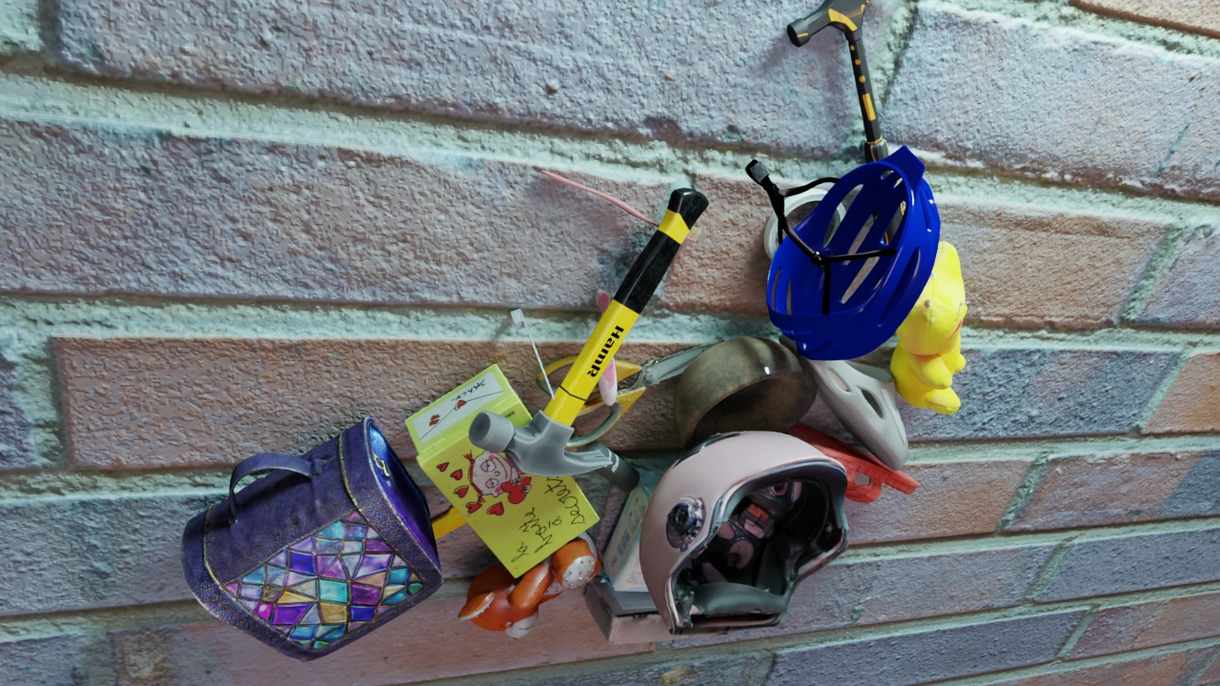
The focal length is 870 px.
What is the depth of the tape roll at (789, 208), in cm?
93.5
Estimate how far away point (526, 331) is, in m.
0.802
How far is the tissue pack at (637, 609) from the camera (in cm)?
115.8
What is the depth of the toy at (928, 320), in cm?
102.7
